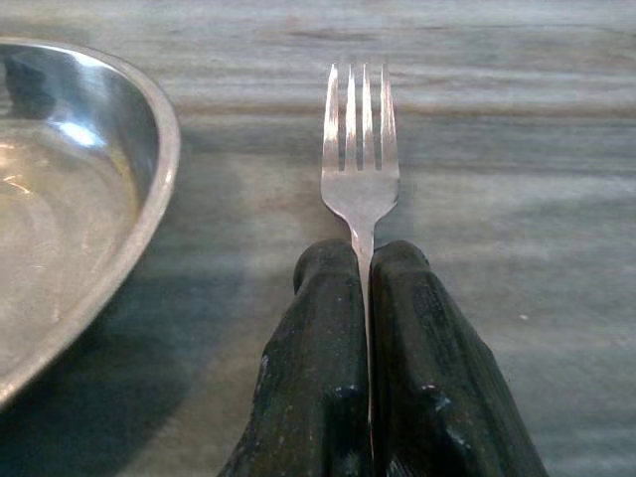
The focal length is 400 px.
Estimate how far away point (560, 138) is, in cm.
14.1
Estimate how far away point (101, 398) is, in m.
0.083
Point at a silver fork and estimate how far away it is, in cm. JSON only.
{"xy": [361, 196], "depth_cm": 12.1}
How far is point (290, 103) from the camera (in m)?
0.148
